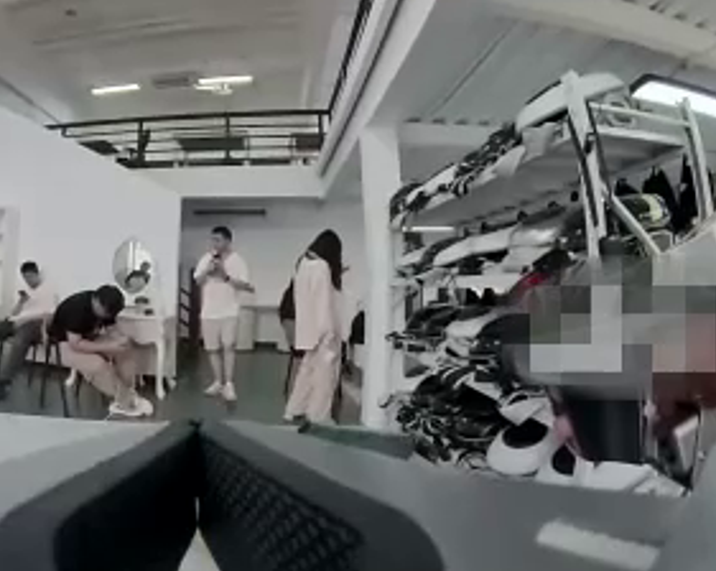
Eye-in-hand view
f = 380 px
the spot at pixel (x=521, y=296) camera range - 1.4 metres.
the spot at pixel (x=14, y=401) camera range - 2.4 metres.
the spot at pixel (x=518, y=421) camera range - 1.4 metres.
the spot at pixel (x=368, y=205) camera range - 3.2 metres.
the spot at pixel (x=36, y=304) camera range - 3.0 metres.
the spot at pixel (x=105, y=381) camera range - 2.5 metres.
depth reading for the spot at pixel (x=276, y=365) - 5.3 metres.
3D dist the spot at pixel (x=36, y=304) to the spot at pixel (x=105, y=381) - 1.6 metres.
